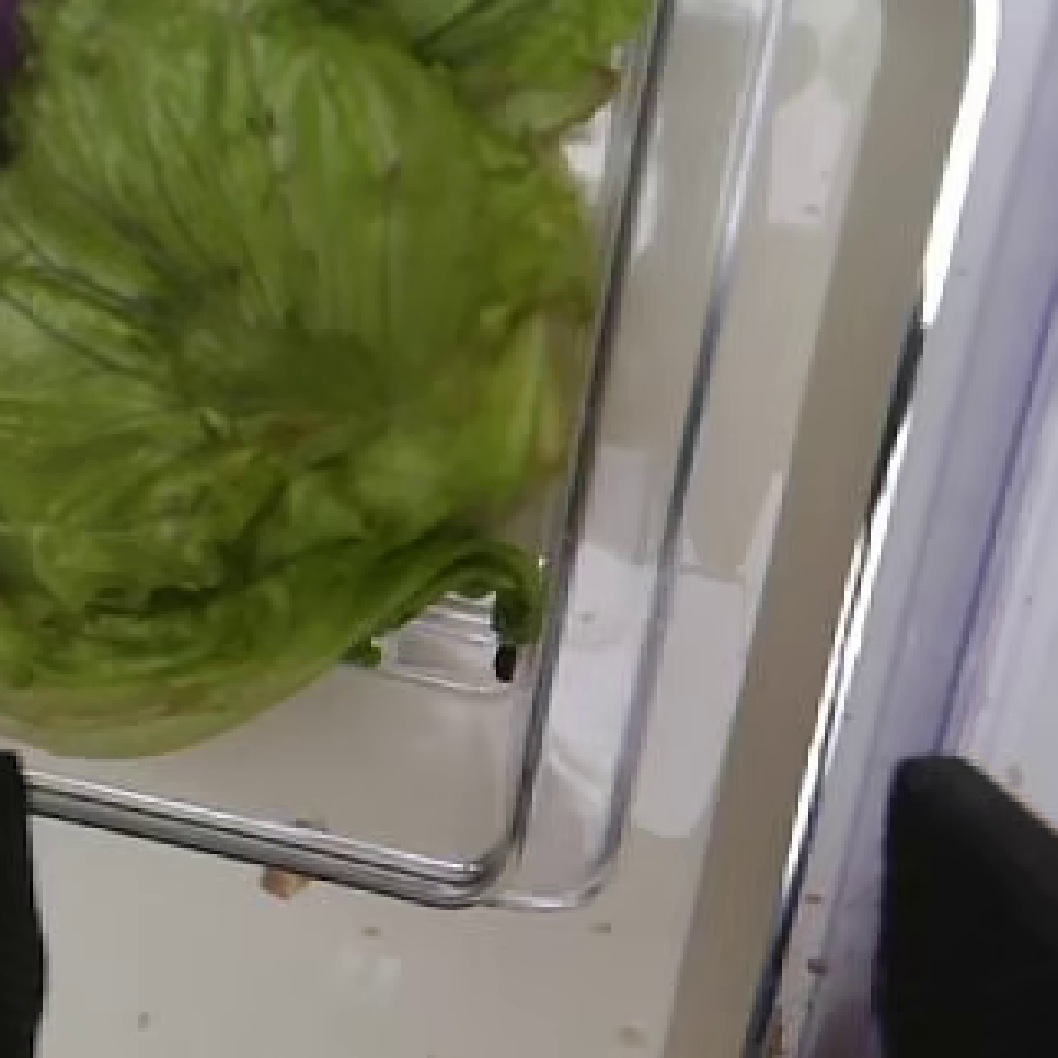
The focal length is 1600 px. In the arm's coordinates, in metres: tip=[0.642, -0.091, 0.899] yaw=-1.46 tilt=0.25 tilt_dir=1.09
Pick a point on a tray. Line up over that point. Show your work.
Tray: pixel (428, 780)
Spot straight below the gripper: (626, 474)
Offset right in the image ≈ -0.029 m
Offset up in the image ≈ -0.051 m
Image right, in the arm's axes = (cos(yaw), sin(yaw)) = (cos(-1.46), sin(-1.46)) = (0.111, -0.994)
Image up, in the arm's axes = (-sin(yaw), cos(yaw)) = (0.994, 0.111)
Move = offset right × image right + offset up × image up = -0.029 × (0.111, -0.994) + (-0.051) × (0.994, 0.111) = (-0.054, 0.023) m
Goal = tip + move = (0.642, -0.091) + (-0.054, 0.023) = (0.588, -0.068) m
Length of the move = √((-0.054)² + 0.023²) = 0.059 m
Lined up already (within 0.02 m)? 0.059 ≥ 0.02, so no
